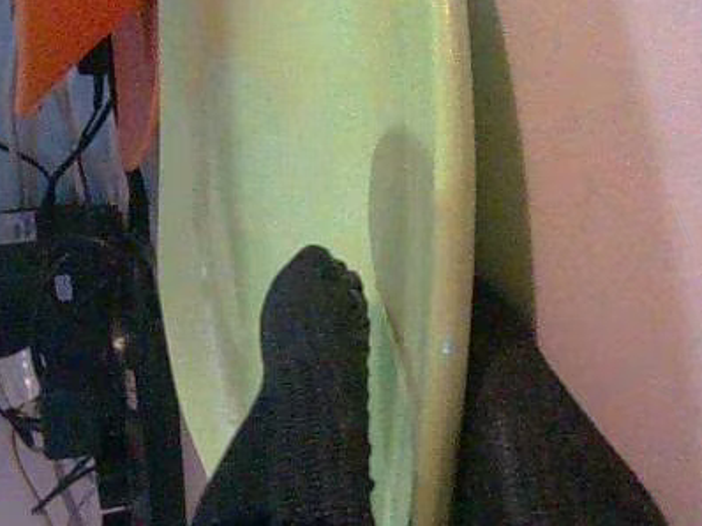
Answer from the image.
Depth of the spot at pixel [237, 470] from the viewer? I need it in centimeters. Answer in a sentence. The camera sees the spot at pixel [237, 470] at a depth of 6.8 cm.
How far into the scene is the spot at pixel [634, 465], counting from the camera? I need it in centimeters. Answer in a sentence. The spot at pixel [634, 465] lies at roughly 7.7 cm from the camera.
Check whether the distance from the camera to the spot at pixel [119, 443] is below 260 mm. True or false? false
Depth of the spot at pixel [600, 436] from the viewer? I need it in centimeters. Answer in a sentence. The depth of the spot at pixel [600, 436] is 7.0 cm.
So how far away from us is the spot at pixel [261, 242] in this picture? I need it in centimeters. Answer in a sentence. The spot at pixel [261, 242] has a depth from the camera of 18.3 cm.
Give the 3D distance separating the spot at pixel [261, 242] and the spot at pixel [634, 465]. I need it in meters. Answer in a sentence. The distance separating the spot at pixel [261, 242] and the spot at pixel [634, 465] is roughly 0.122 m.
